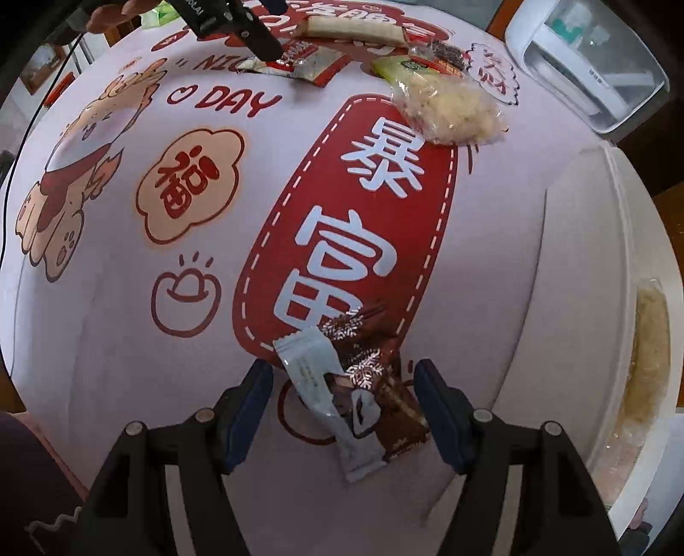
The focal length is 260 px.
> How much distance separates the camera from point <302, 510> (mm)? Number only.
108
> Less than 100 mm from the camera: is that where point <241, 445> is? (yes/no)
Yes.
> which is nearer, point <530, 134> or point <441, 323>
point <441, 323>
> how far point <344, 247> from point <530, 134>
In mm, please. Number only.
253
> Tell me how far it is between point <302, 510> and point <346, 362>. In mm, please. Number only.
95
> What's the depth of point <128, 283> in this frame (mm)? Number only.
119
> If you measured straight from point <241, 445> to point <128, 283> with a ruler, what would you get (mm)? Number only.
123
